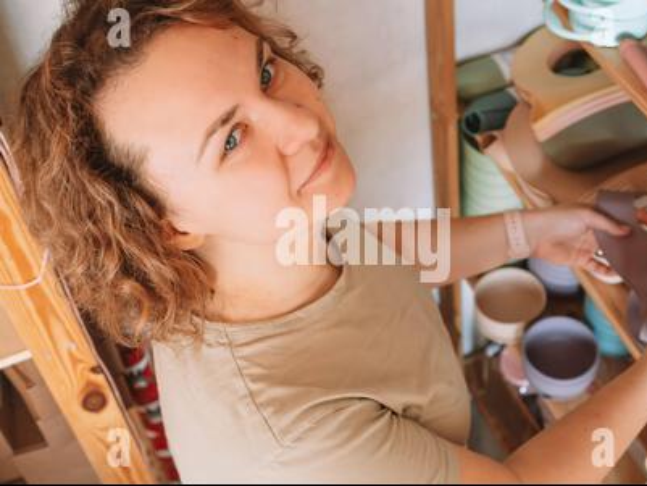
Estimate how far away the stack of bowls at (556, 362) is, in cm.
139.6
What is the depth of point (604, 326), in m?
1.371
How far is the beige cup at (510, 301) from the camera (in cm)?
146.6
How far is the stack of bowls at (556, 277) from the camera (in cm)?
144.9
